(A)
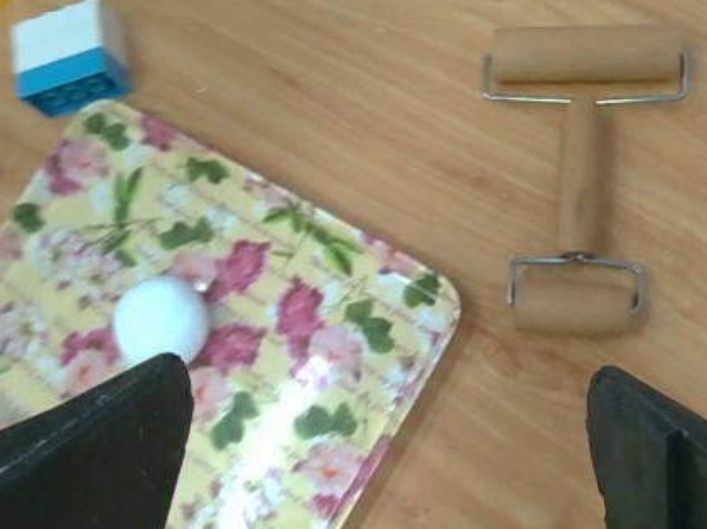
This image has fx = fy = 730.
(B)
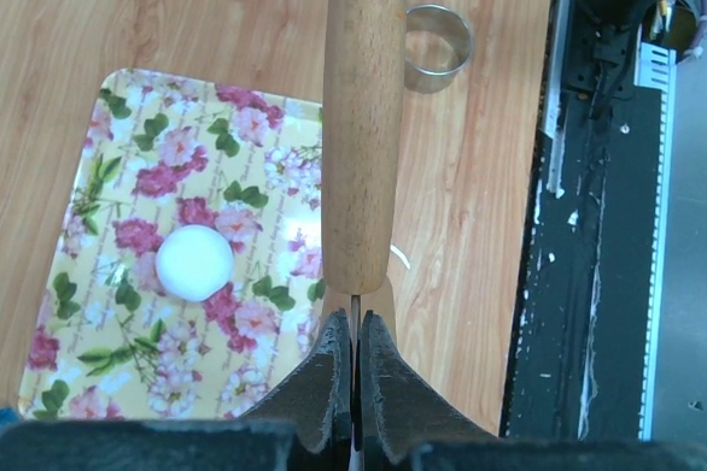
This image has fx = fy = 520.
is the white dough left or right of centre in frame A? left
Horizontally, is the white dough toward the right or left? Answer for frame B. left
